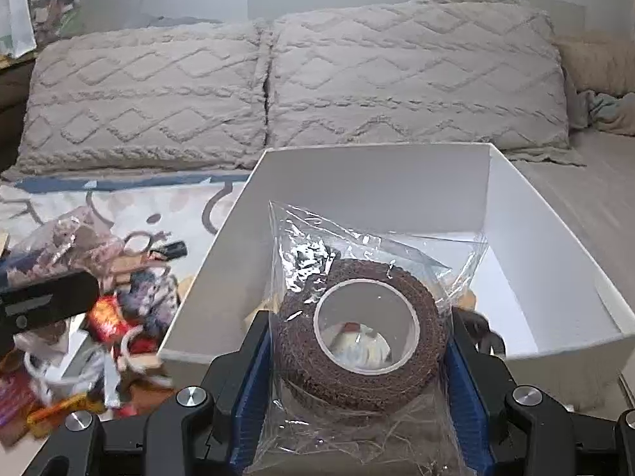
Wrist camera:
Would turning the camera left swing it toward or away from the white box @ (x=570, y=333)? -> away from
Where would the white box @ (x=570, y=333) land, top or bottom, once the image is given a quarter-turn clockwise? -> bottom
